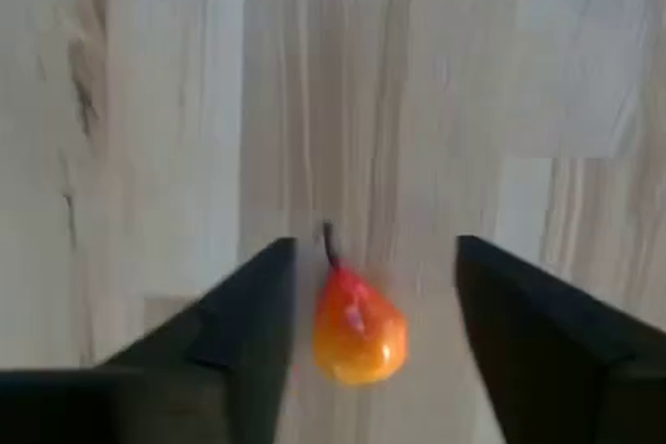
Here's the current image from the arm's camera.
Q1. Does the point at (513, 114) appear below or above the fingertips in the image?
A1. above

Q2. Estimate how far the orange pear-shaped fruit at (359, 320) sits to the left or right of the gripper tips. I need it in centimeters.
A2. 0.3 left

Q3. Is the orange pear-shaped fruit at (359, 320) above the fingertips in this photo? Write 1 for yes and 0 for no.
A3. 0

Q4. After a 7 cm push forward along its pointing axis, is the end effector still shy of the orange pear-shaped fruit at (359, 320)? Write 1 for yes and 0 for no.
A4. 0

